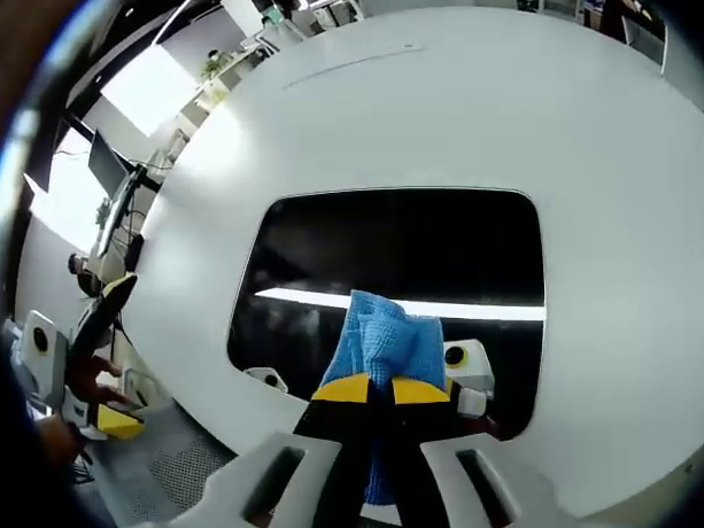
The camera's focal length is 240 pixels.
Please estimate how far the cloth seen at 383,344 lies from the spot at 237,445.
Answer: ~17.7 cm.
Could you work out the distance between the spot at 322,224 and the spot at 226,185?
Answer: ~19.6 cm.
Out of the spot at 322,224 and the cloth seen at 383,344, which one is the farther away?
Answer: The spot at 322,224.
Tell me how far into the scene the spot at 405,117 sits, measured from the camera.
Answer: ~20.8 cm.
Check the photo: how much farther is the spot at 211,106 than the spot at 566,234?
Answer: ~280.7 cm.
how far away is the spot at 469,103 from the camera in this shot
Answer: ~18.7 cm.
